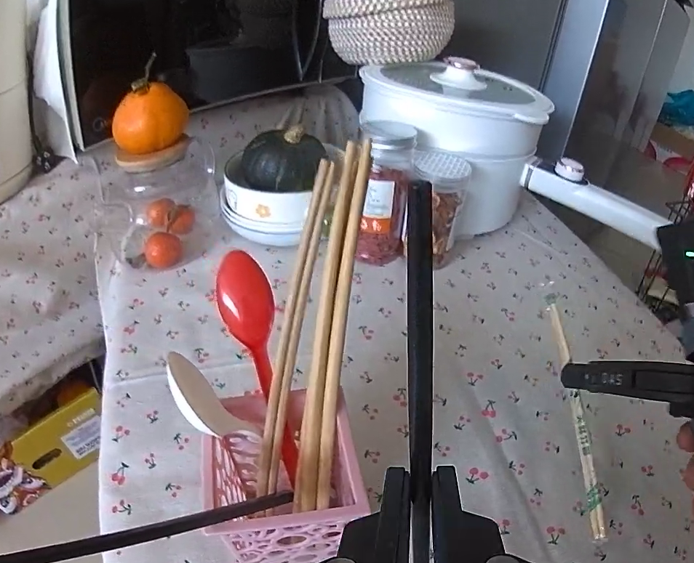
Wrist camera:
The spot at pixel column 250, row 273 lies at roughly 8 in from the camera.
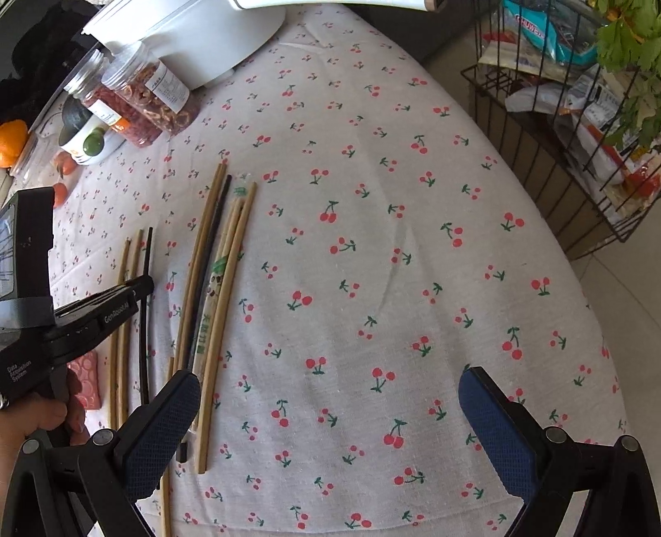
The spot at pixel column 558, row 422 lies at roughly 5 in from the camera.
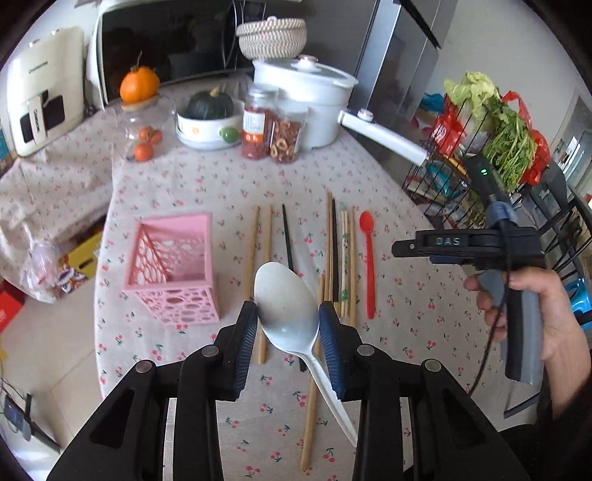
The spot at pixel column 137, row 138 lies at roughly 14 in from the camera.
